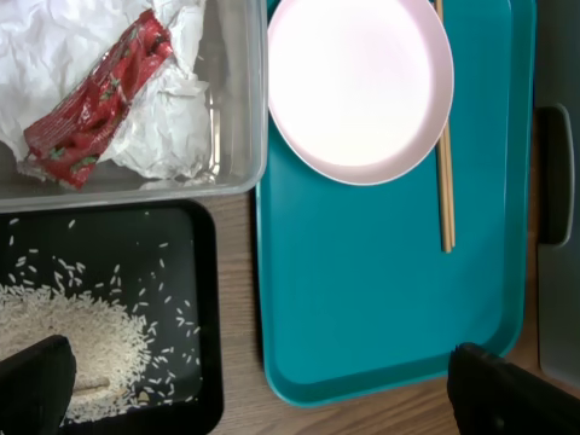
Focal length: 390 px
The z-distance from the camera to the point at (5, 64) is 9.6 in.
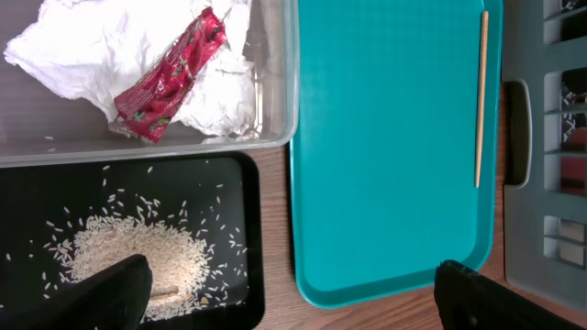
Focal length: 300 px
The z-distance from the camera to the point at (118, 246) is 11.4 in.
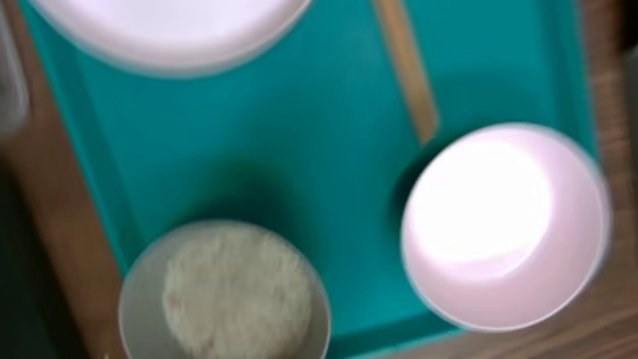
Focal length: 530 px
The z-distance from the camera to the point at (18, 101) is 12.5 in.
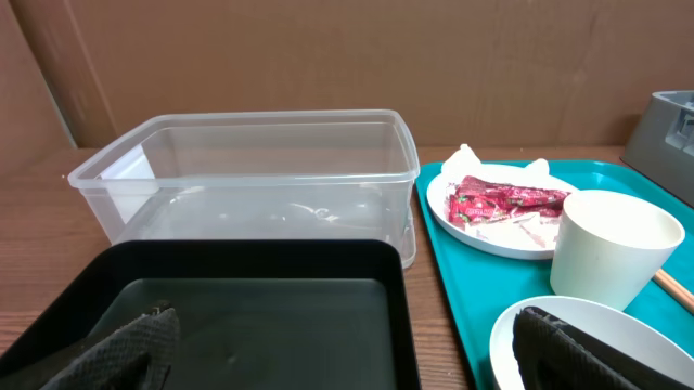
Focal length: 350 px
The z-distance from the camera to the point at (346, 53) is 21.5 in.
